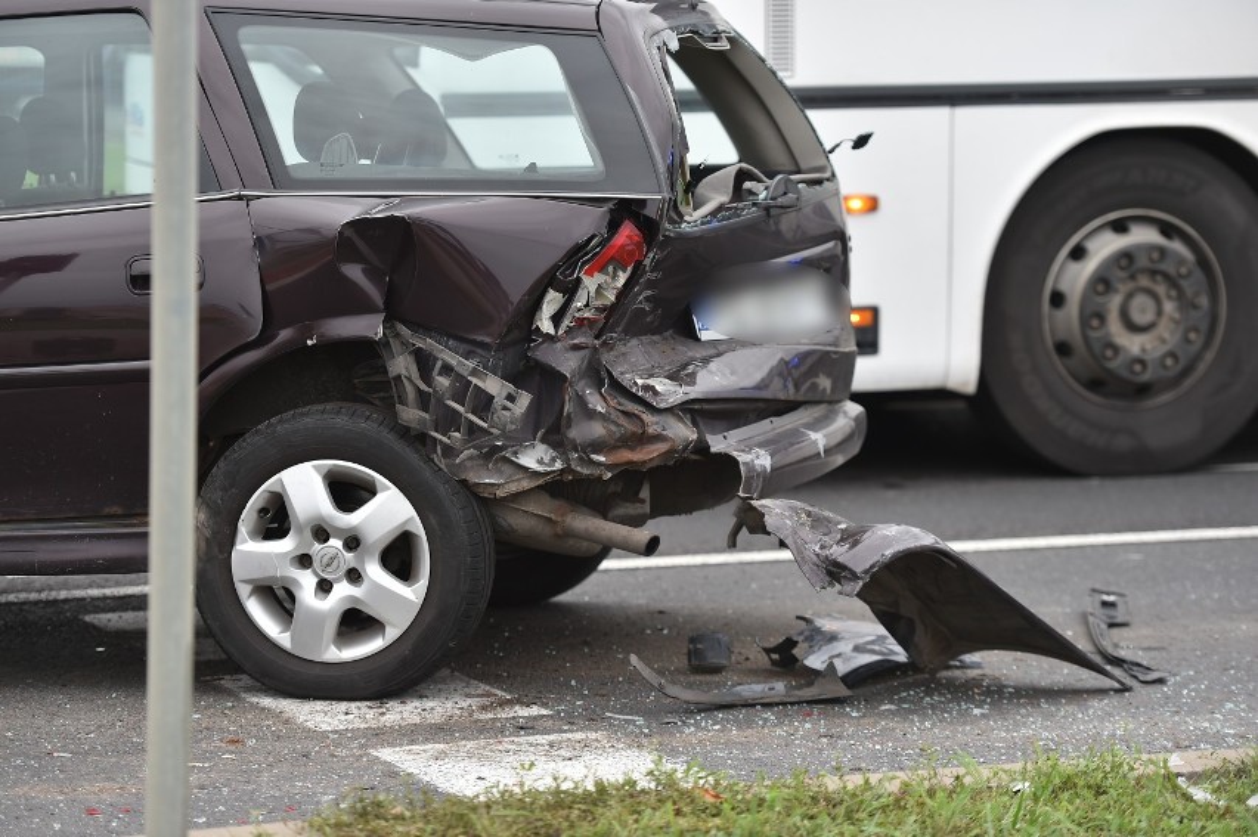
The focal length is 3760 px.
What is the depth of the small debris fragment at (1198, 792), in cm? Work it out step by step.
Edges: (1176, 778), (1219, 803)
Physical span ≈ 10.6 cm
Span in pixels = √((1219 − 1176)² + (803 − 778)²) = 50 px
Distance from the camera = focal length × physical span / span in pixels = 3760 × 10.6 / 50 = 797.1 cm
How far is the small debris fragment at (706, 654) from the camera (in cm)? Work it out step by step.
Edges: (686, 652), (732, 652)
Physical span ≈ 13.0 cm
Span in pixels = 732 − 686 = 46 px
Distance from the camera = focal length × physical span / span in pixels = 3760 × 13.0 / 46 = 1062.6 cm
